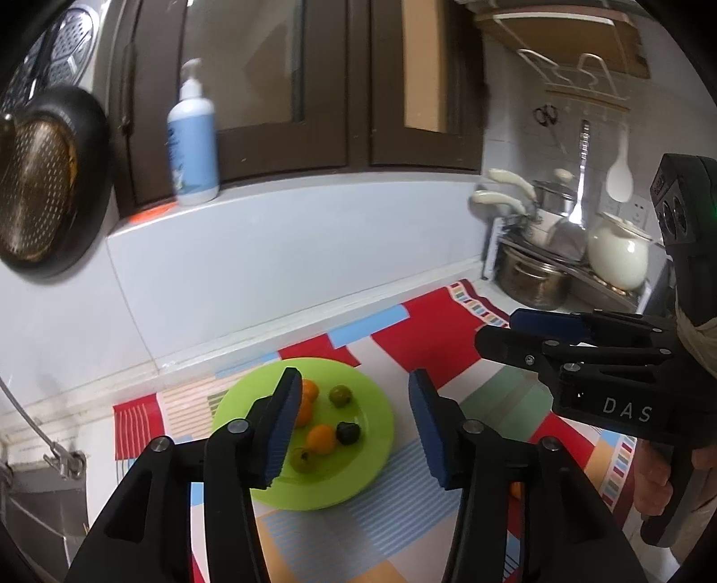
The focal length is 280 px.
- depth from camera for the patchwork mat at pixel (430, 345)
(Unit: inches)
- approximately 17.3 inches
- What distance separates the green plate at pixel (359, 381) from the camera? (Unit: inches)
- approximately 13.9 inches
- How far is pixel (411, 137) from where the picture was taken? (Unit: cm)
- approximately 44.6 centimeters
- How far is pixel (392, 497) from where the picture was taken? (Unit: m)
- approximately 0.233 meters
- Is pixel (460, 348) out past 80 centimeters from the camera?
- no
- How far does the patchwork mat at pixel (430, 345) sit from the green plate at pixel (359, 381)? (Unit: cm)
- approximately 15.0 centimeters
